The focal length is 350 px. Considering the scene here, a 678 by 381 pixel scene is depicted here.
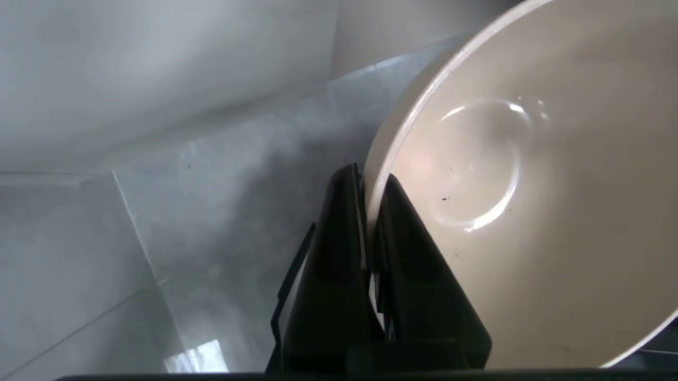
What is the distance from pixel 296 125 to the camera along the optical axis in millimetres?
675

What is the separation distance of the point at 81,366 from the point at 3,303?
0.126 m

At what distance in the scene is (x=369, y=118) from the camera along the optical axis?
69.0cm

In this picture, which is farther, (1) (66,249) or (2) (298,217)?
(2) (298,217)

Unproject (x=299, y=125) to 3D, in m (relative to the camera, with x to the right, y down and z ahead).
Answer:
(-0.076, -0.139, 0.676)

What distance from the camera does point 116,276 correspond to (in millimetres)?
562

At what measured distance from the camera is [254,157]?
2.188 ft

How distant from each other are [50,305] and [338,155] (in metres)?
0.498

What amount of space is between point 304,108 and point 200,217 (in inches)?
11.51

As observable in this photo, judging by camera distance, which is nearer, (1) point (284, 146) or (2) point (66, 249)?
(2) point (66, 249)

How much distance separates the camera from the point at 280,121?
671 millimetres

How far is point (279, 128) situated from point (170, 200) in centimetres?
24.9

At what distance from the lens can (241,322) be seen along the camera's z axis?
2.219 ft

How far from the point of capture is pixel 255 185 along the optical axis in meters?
0.669

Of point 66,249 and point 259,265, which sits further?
point 259,265

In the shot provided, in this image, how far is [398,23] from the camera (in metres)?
0.513

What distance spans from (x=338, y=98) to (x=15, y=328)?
58.4cm

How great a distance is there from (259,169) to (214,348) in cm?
36.5

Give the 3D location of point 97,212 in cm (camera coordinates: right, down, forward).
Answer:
(-40.5, 2.7, 57.5)

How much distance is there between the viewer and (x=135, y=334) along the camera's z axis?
558 mm

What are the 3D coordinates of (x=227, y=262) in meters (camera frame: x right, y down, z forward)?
(-0.215, 0.130, 0.668)
